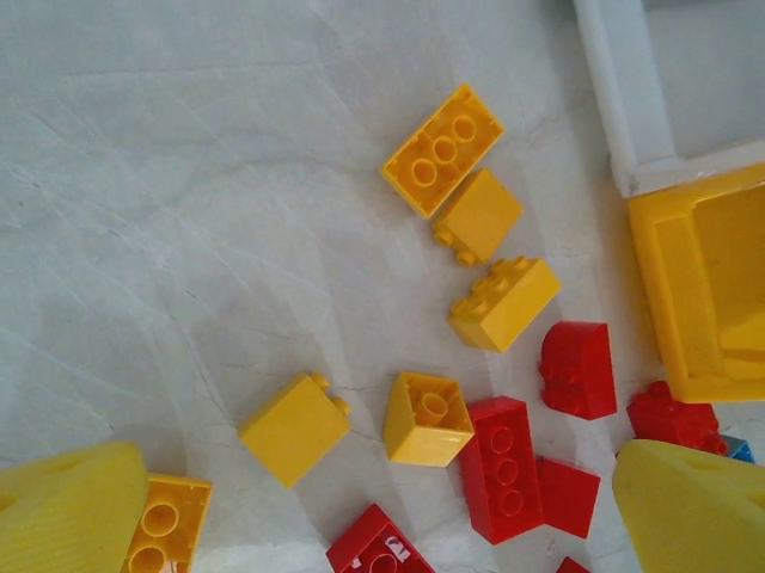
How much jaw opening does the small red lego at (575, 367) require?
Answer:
About 3.5cm across.
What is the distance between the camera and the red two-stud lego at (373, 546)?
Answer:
About 20.5cm from the camera.
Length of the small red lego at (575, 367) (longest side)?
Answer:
close to 5.0cm
